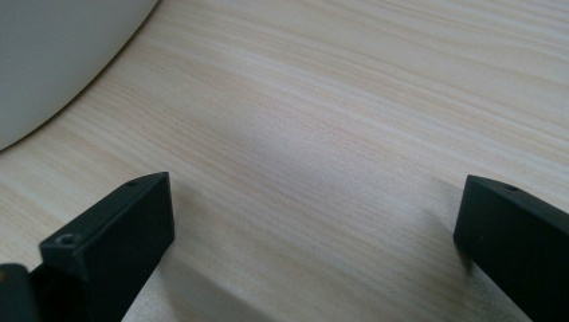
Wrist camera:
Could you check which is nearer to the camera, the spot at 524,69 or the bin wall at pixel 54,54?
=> the bin wall at pixel 54,54
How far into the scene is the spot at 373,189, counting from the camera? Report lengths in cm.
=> 10.8 cm
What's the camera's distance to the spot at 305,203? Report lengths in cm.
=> 10.6 cm
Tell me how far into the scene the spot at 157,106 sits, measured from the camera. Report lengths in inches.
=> 4.9 in
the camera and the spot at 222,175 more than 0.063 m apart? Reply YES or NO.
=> YES
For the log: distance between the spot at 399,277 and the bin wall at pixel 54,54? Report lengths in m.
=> 0.147 m
